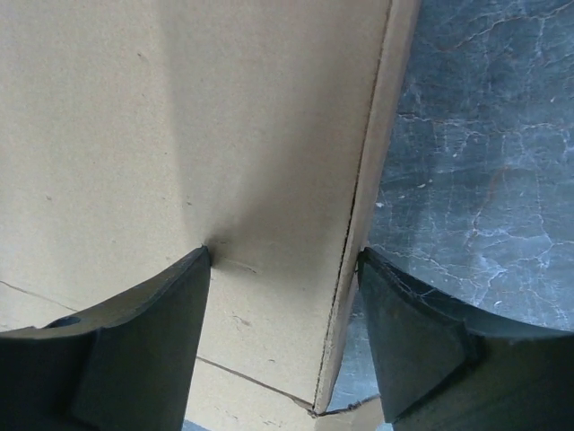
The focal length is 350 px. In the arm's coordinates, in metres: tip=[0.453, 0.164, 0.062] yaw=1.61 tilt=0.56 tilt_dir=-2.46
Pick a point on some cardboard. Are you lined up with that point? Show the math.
Cardboard: at (170, 126)
Where the gripper would land: (282, 256)
Offset right in the picture ≈ -0.041 m
Offset up in the picture ≈ 0.054 m
Picture right, in the arm's axes = (cos(yaw), sin(yaw)) = (cos(1.61), sin(1.61)) = (-0.039, 0.999)
Picture up, in the arm's axes = (-sin(yaw), cos(yaw)) = (-0.999, -0.039)
Move = offset right * picture right + offset up * picture up = -0.041 * (-0.039, 0.999) + 0.054 * (-0.999, -0.039) = (-0.052, -0.043) m
Target = tip + move = (0.453, 0.164) + (-0.052, -0.043) = (0.401, 0.121) m
Length of the move = sqrt((-0.052)^2 + (-0.043)^2) = 0.067 m
Lined up (within 0.02 m)? 0.067 >= 0.02, so no
